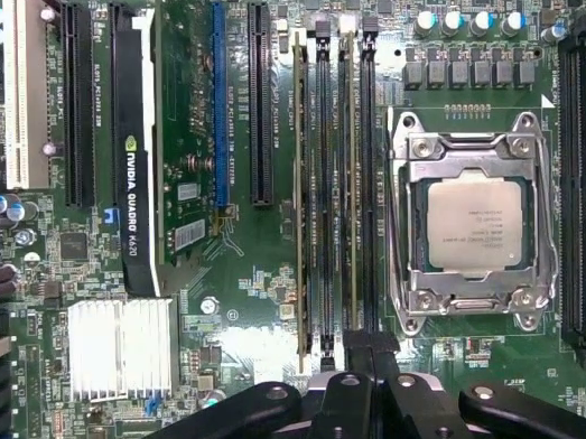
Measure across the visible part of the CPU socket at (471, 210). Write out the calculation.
True size: about 8.3 cm
Edge pixels: (471, 133), (471, 314)
Apparent size = 314 - 133 = 181 px
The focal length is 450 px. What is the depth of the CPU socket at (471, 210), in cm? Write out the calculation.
Depth = focal length * true size / apparent size = 450 * 8.3 / 181 = 20.6 cm
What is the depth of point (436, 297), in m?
0.202
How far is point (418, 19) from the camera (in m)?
0.198
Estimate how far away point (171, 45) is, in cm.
14.2
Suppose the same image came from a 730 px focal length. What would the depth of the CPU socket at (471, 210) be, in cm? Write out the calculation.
Depth = focal length * true size / apparent size = 730 * 8.3 / 181 = 33.5 cm
